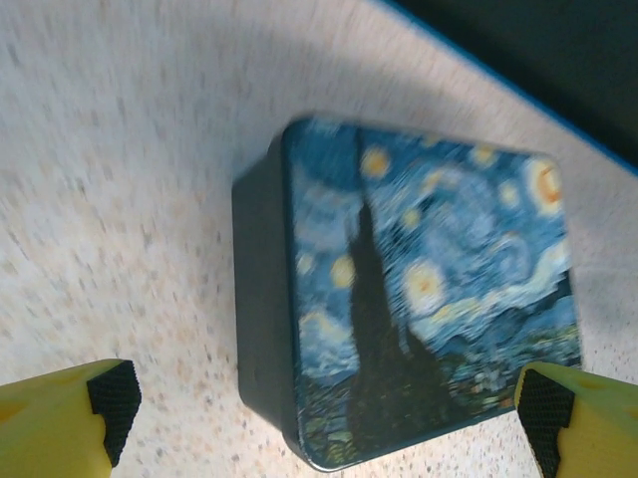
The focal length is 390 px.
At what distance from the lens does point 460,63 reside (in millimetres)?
312

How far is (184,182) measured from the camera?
0.640ft

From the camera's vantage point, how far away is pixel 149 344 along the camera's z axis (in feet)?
0.583

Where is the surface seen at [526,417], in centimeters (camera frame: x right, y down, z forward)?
(4.8, 4.2, 8.9)

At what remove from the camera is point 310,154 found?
0.144 m

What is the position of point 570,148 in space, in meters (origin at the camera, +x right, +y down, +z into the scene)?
(0.247, -0.088, 0.376)

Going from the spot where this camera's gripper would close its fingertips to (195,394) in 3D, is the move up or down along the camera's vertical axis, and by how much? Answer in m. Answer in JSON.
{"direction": "down", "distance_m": 0.041}

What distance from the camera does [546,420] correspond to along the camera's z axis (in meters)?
0.081

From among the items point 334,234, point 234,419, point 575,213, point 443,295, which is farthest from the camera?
point 575,213

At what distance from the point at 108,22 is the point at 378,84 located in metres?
0.164

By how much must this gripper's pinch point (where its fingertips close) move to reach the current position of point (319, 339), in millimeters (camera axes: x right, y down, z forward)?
(-1, 1, 44)

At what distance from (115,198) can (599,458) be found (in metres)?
0.190

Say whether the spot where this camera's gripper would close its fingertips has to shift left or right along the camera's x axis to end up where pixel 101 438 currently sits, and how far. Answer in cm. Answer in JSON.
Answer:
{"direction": "left", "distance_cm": 4.7}

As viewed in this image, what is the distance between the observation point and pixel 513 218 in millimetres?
197

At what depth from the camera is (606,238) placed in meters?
0.386

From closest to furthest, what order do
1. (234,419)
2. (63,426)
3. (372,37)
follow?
(63,426), (234,419), (372,37)

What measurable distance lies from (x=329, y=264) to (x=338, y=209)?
0.021 meters

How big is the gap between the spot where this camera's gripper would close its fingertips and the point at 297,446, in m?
0.053

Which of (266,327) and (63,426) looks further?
(266,327)

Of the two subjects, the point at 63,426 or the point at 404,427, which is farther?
the point at 404,427

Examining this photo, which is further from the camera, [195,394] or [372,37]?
[372,37]

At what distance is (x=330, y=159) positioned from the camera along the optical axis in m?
0.148

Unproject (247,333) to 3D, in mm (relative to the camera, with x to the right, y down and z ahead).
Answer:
(-33, 44, 178)

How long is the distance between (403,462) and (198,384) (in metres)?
0.137

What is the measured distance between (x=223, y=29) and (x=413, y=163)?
0.136m

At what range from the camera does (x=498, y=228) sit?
190 millimetres

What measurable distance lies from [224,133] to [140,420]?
0.146 m
